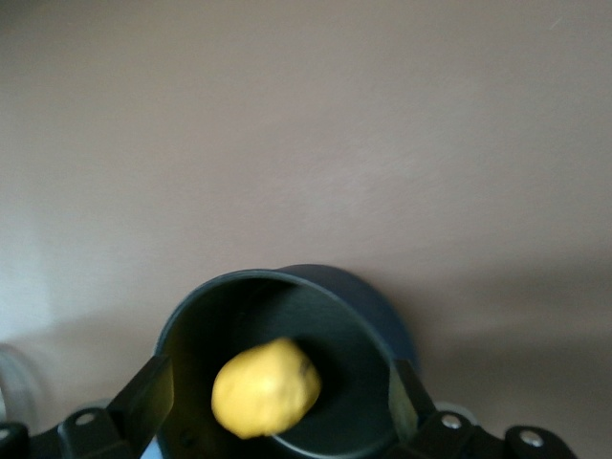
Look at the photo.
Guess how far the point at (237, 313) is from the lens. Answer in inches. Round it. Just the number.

12

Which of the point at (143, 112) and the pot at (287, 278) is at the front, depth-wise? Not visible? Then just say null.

pot at (287, 278)

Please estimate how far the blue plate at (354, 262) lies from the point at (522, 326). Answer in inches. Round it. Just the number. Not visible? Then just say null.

null

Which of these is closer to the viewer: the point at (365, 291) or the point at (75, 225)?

point at (365, 291)

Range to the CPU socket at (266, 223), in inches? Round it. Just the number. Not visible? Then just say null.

null

